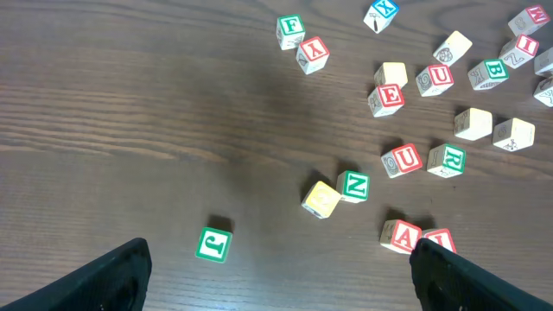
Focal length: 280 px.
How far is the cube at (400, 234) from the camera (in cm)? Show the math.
Real size ≈ 3.5 cm
Endpoints: (394, 251), (406, 221)
Size in the image = √((406 - 394)² + (251 - 221)²) = 32 px
Depth = focal length × real size / size in the image = 280 × 3.5 / 32 = 30.6 cm
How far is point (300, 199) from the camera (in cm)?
33.5
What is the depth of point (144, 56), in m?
0.367
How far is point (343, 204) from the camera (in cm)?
33.8
